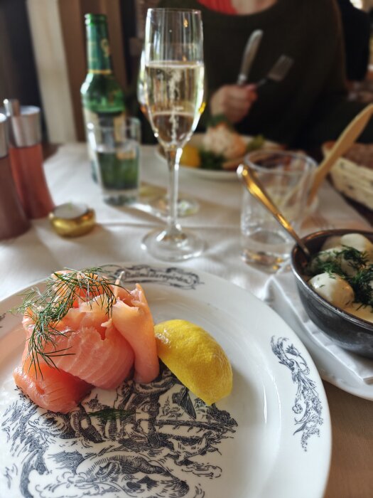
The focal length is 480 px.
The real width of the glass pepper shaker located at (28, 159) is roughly 4.0 centimetres.
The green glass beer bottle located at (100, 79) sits 67.2 centimetres from the camera.
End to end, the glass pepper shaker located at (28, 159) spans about 15.0 centimetres.
